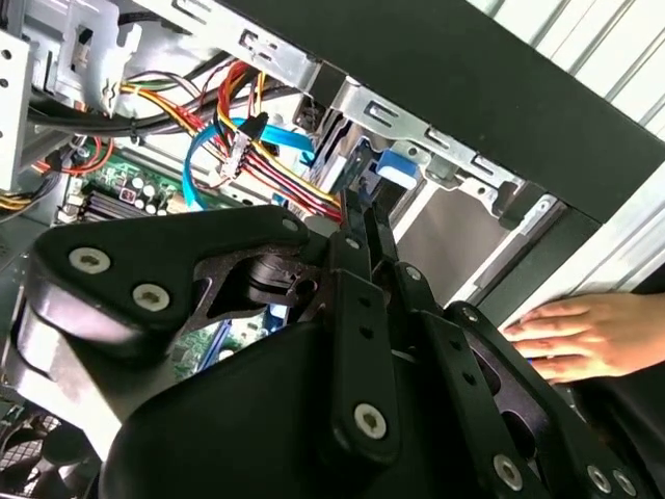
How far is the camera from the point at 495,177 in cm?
16.0

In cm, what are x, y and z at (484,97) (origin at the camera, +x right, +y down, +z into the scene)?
(5.2, -5.1, 13.9)

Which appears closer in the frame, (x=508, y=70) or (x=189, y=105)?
(x=508, y=70)

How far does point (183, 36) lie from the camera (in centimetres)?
27.5

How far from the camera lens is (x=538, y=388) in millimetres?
100

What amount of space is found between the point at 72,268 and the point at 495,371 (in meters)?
0.100

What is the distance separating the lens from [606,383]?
0.493 m

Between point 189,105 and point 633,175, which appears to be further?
point 189,105

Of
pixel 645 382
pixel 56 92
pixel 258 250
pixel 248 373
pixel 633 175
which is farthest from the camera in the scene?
pixel 645 382

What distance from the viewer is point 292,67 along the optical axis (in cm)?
13.5

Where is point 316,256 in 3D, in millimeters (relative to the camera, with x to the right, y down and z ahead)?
(-4, 2, 117)

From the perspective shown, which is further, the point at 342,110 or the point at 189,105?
the point at 189,105

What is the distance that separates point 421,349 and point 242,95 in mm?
185

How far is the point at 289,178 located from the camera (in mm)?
157

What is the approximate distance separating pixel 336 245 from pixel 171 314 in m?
0.060

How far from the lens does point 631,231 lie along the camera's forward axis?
379mm

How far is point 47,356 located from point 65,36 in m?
0.224

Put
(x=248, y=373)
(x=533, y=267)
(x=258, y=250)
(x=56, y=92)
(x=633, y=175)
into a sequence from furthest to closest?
(x=56, y=92), (x=533, y=267), (x=633, y=175), (x=258, y=250), (x=248, y=373)

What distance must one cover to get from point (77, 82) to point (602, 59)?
1.163 ft

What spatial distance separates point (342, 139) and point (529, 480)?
158 mm

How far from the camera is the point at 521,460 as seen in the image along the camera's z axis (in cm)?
7.1

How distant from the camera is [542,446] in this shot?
0.090 m

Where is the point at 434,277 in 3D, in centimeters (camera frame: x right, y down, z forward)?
(6.5, 1.9, 25.8)
